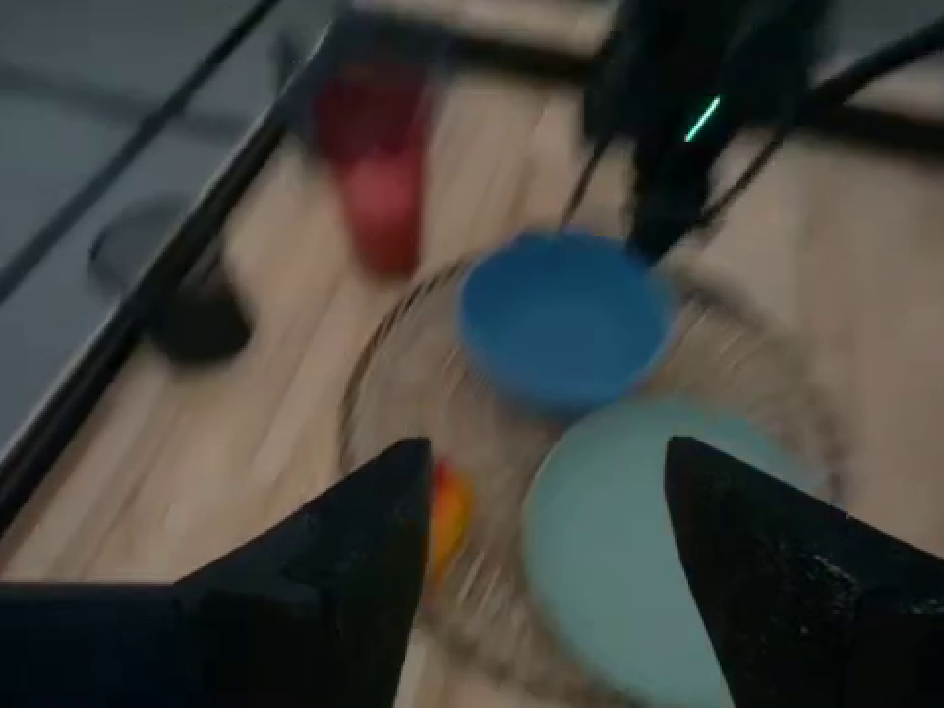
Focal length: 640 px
For the blue bowl at pixel (x=567, y=307) to end up at the red cup at pixel (x=374, y=97), does it shift right or left?
left
Quick one: in the image, is the red cup at pixel (x=374, y=97) down or up from the blue bowl at pixel (x=567, y=307)?
up
